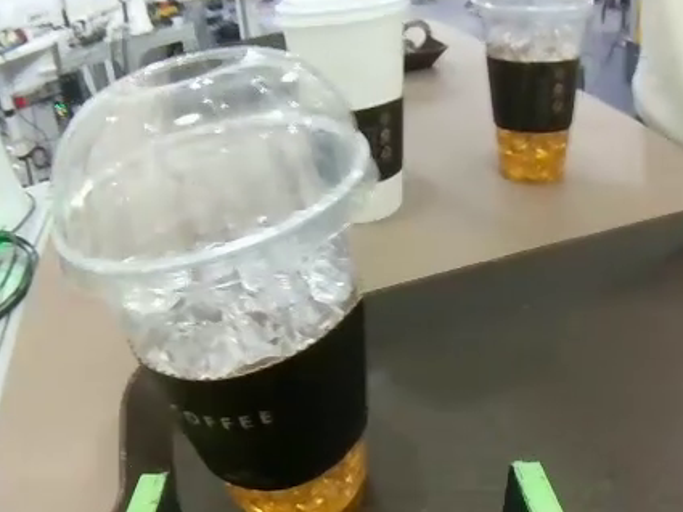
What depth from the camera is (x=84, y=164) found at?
140mm

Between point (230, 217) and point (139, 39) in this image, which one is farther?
point (139, 39)

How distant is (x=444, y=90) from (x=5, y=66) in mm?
2193

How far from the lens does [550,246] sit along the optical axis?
32.2 centimetres

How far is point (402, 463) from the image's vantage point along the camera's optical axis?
249mm

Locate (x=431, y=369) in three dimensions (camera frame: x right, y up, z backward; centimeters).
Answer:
(4.6, -5.9, -29.4)

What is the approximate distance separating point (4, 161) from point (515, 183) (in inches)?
30.93

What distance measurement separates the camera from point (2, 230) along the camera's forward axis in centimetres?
81.4

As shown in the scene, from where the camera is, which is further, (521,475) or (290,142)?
(290,142)

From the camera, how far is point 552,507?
100mm

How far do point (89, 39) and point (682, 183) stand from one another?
8.732ft

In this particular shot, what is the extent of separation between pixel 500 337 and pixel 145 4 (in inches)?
97.95

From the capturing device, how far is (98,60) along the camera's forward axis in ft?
7.294

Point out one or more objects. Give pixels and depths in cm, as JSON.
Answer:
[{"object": "iced coffee cup", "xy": [233, 289], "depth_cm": 13.8}]

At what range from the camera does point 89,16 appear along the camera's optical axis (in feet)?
8.150

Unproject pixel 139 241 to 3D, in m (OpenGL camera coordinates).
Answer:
(-0.049, 0.004, -0.137)

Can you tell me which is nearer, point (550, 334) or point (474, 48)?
point (550, 334)

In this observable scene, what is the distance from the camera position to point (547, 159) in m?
0.440
